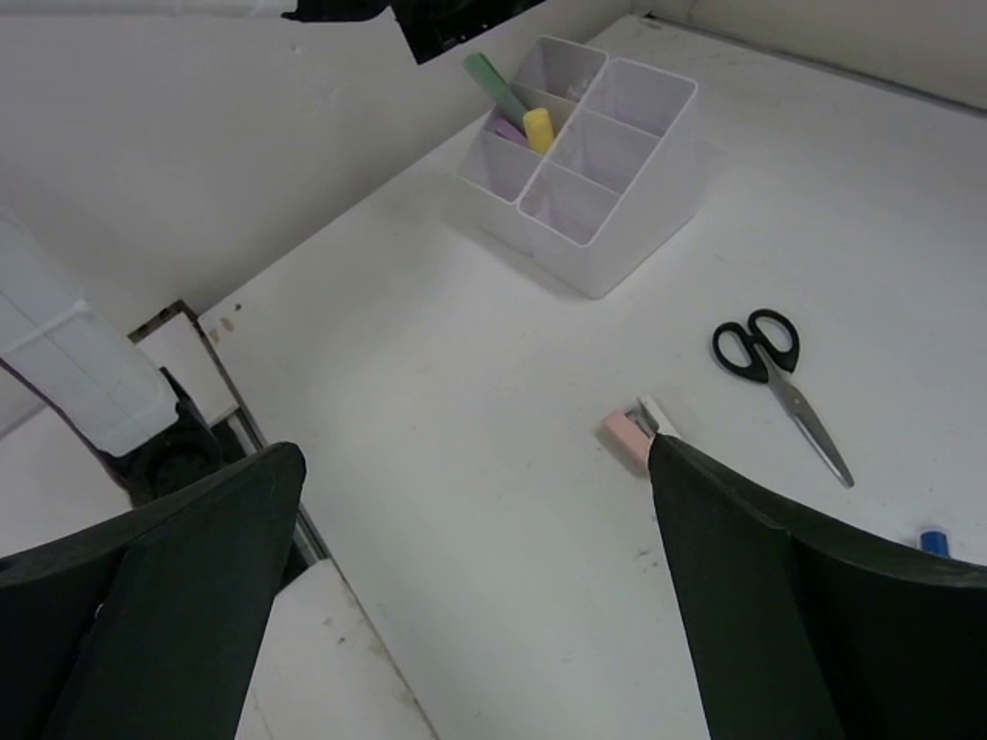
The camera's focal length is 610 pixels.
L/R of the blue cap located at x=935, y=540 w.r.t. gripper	right
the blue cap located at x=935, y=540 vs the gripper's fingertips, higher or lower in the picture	lower
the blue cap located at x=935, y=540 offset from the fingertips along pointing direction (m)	0.07
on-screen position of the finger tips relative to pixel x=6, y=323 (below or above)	below
